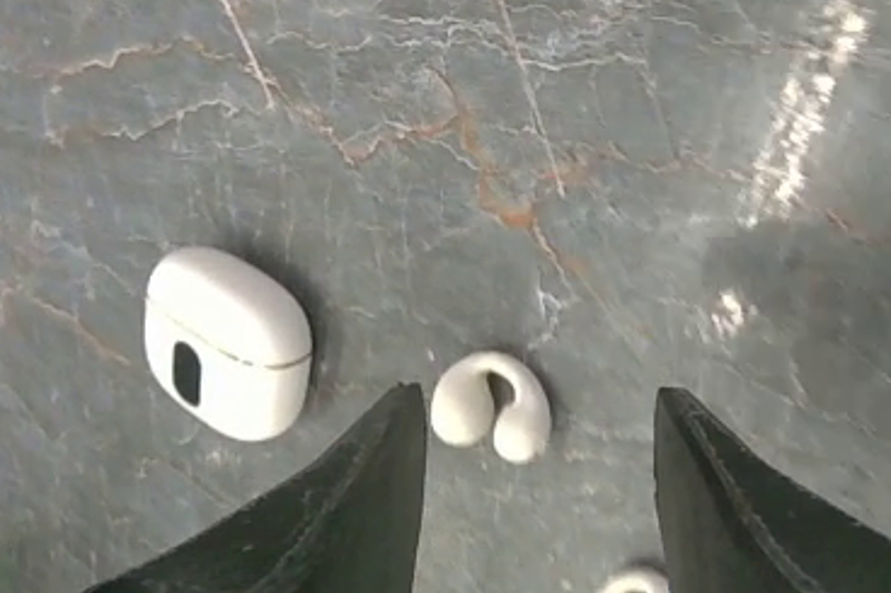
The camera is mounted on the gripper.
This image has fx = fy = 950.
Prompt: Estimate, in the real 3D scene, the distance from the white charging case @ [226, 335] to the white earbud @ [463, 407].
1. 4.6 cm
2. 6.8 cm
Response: 2.

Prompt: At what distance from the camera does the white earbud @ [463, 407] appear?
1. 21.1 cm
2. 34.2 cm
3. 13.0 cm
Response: 1.

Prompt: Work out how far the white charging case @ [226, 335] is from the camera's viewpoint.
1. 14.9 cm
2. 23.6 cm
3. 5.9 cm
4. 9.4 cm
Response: 2.

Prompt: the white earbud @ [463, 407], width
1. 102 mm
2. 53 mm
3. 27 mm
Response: 3.

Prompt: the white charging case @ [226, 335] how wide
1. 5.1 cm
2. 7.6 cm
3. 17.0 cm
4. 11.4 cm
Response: 1.

